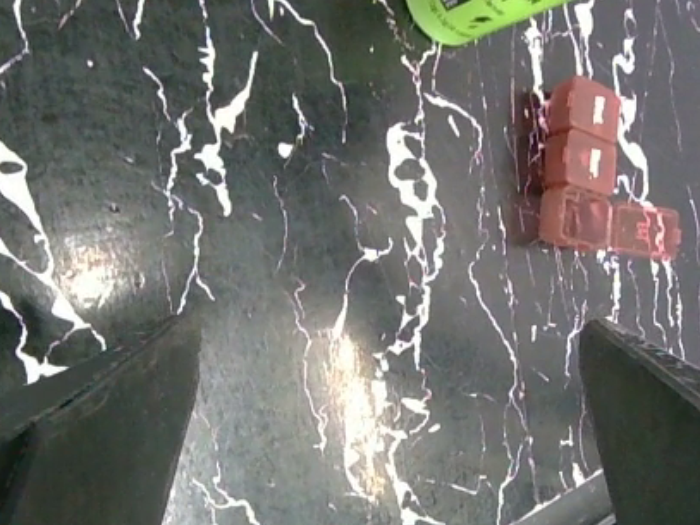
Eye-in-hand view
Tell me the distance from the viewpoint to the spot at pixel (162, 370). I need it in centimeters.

12.8 cm

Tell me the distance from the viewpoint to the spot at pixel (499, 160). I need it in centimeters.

32.9 cm

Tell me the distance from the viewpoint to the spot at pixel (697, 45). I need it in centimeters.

43.0 cm

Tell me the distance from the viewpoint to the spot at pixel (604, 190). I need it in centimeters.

33.8 cm

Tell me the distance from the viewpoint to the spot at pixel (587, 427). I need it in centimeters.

36.3 cm

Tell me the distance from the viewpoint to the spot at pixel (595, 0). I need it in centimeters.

37.3 cm

